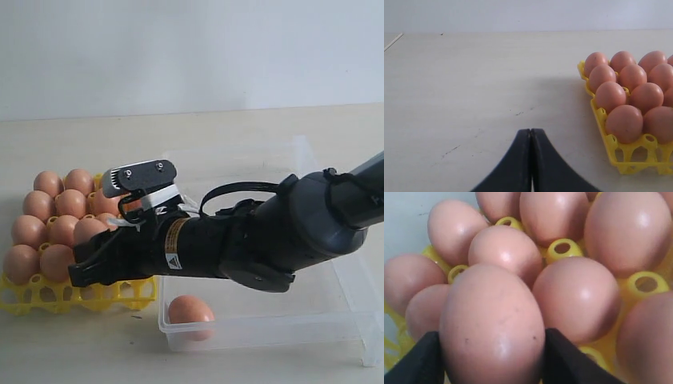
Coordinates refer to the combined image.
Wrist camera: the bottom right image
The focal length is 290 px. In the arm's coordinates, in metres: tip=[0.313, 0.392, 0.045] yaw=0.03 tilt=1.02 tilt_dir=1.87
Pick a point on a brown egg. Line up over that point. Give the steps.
Brown egg: pixel (492, 338)
Spot straight below the gripper: (491, 352)
Gap right in the picture ~ 0.011 m
Gap up in the picture ~ -0.005 m, ignoring height (the point only appears above the landing spot because of the viewpoint)
Picture right, in the arm's axes = (cos(yaw), sin(yaw)) = (cos(0.03), sin(0.03)) = (1.000, 0.030)
Picture up, in the arm's axes = (-sin(yaw), cos(yaw)) = (-0.030, 1.000)
Move = gap right * picture right + gap up * picture up = 0.011 * (1.000, 0.030) + (-0.005) * (-0.030, 1.000) = (0.011, -0.005) m
Target = tip + move = (0.313, 0.392) + (0.011, -0.005) = (0.324, 0.387) m
Length of the move = sqrt(0.011**2 + (-0.005)**2) = 0.012 m
Lined up already (within 0.02 m)? 0.012 < 0.02, so yes
